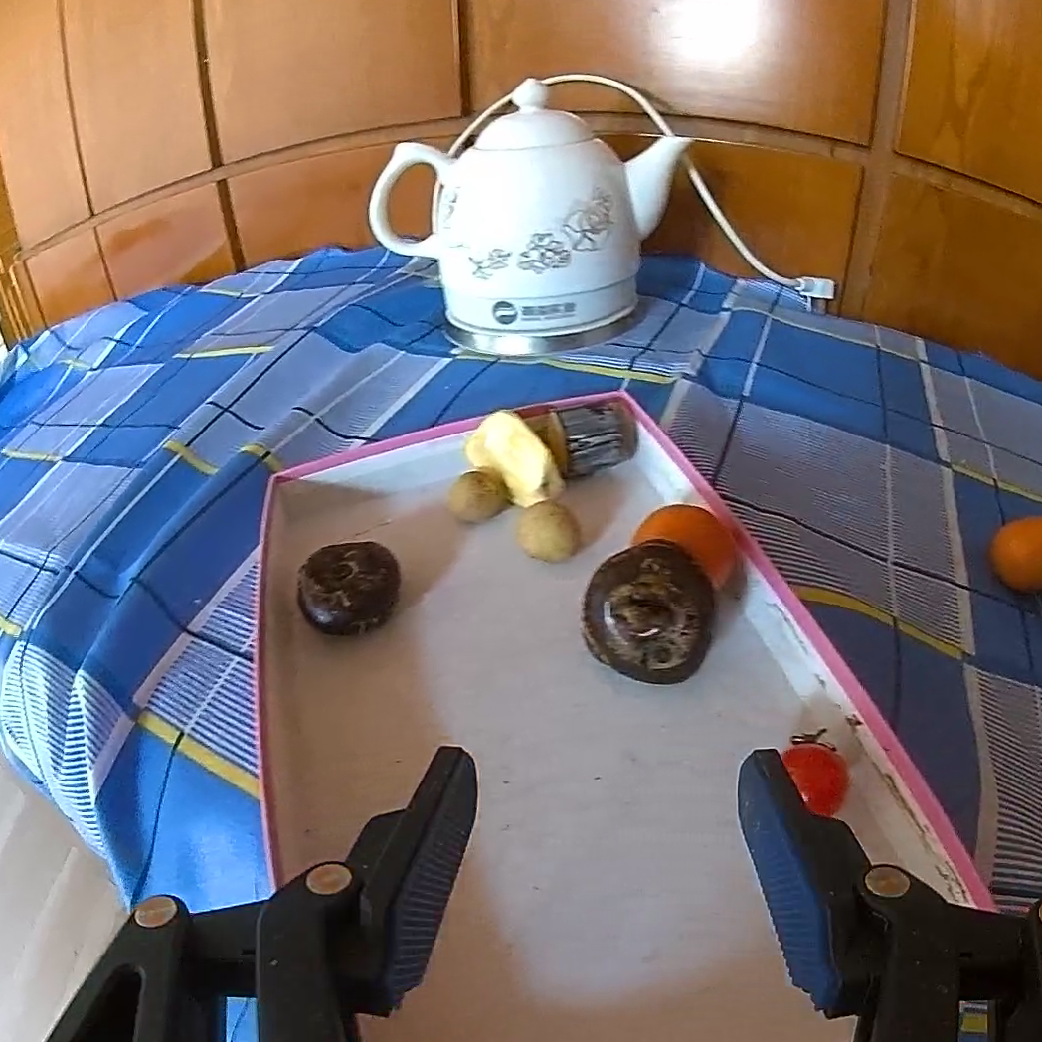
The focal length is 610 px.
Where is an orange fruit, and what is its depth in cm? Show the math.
Location: (689, 528)
Edges: (648, 515), (736, 560)
Size in the image = √((736 - 648)² + (560 - 515)²) = 99 px
Physical size ≈ 3.8 cm
Distance = focal length × physical size / size in the image = 610 × 3.8 / 99 = 23.4 cm
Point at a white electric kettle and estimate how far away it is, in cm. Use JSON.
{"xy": [540, 218], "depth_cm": 33.6}
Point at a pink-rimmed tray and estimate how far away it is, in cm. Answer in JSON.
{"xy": [607, 1012], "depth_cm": 14.6}
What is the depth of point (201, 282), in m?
0.671
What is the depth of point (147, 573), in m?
0.230
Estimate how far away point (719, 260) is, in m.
0.510
